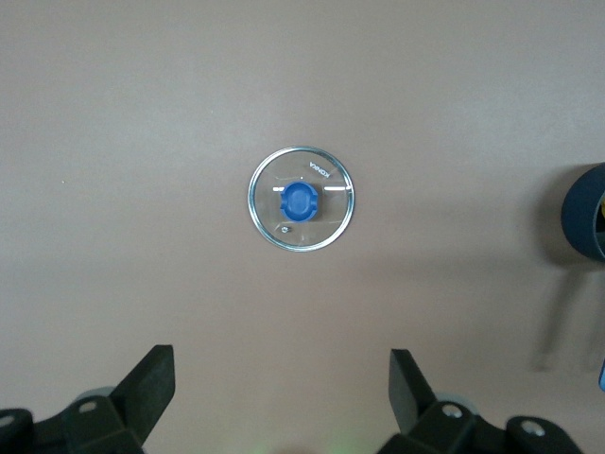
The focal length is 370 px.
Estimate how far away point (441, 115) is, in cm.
57.0
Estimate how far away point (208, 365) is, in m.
0.667
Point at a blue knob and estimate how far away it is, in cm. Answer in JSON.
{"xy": [299, 196], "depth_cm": 54.6}
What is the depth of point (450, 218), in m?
0.597
